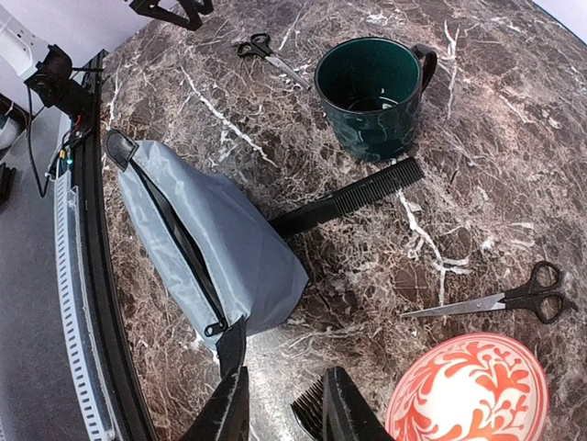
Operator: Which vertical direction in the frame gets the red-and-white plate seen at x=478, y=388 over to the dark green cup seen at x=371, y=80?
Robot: Up.
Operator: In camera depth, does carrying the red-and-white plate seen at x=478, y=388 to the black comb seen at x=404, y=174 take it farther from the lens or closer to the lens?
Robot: Farther.
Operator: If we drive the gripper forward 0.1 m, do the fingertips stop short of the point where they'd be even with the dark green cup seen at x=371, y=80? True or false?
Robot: True.
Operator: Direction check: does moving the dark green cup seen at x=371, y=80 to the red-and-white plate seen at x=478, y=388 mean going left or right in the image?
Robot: Right.
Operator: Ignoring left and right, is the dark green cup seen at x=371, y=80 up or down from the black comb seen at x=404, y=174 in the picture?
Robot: Up.
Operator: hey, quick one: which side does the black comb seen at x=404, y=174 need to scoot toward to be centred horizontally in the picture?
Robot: Left.
